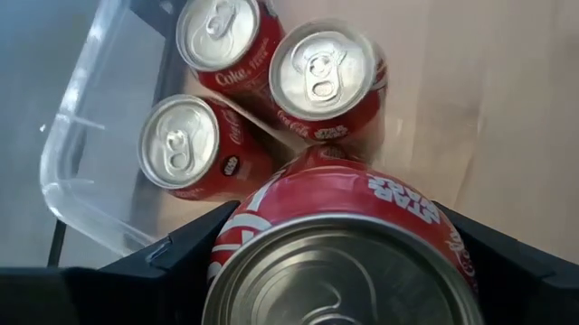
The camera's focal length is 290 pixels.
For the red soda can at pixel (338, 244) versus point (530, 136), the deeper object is point (530, 136).
